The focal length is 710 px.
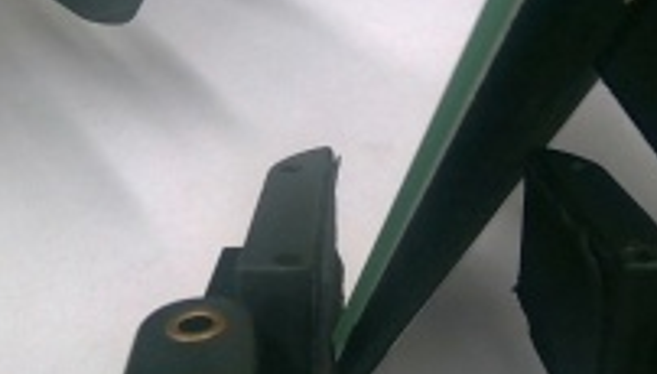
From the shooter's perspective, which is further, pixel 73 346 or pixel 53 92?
pixel 53 92

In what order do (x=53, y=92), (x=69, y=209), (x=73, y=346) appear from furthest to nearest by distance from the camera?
1. (x=53, y=92)
2. (x=69, y=209)
3. (x=73, y=346)

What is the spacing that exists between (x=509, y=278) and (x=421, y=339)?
29 mm

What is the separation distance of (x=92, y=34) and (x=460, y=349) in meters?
0.16

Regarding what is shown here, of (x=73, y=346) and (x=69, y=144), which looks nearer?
(x=73, y=346)

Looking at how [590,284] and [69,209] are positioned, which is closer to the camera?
[590,284]

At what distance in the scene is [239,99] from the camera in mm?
220

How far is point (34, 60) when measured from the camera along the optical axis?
234 millimetres

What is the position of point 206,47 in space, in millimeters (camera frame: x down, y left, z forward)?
(-47, 40, 237)

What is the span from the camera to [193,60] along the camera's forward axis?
0.23m

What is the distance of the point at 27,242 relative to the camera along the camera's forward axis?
186 millimetres

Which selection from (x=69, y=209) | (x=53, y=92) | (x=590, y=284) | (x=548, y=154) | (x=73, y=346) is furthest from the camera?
(x=53, y=92)

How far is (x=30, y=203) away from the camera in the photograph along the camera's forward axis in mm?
194

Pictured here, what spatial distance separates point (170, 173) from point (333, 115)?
0.05 metres

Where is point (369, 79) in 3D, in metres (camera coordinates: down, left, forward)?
(-0.035, -0.013, 0.225)

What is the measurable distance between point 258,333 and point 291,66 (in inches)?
6.45

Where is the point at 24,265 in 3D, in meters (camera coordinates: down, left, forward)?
(0.019, 0.075, 0.181)

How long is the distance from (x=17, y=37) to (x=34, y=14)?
14 millimetres

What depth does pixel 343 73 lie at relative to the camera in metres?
0.23

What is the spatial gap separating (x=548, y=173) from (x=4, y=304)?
0.448 ft

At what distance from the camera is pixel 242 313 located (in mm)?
73

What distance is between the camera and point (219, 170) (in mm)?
201

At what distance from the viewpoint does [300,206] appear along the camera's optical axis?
3.46 inches
